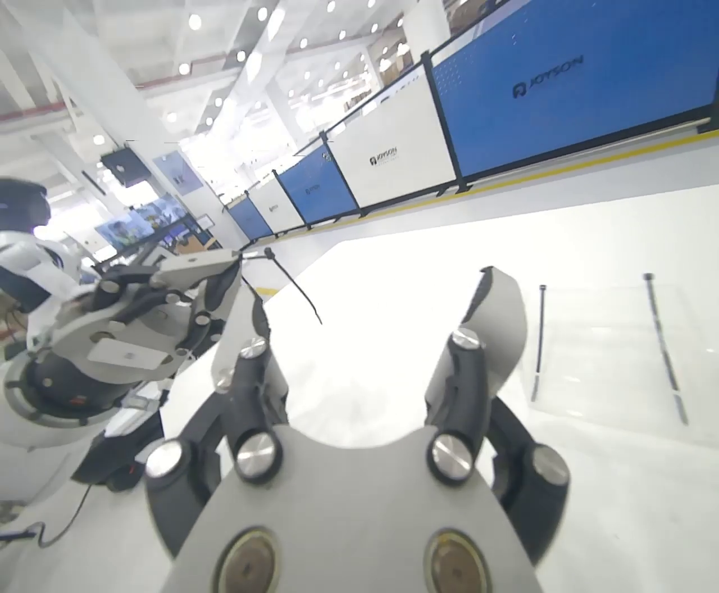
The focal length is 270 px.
[INFO] the surface at x=102, y=24 → the surface at x=571, y=117 length (m): 6.16
[INFO] the surface at x=303, y=56 depth estimate (m): 4.89
[INFO] distance from the surface at x=365, y=394 to the surface at x=625, y=308 (m): 0.25
[INFO] the surface at x=447, y=196 distance from lens (m): 2.42
[INFO] depth reading for the surface at x=571, y=117 (m): 1.70
[INFO] deeper of the surface at x=102, y=24 and the surface at x=625, y=308: surface at x=102, y=24
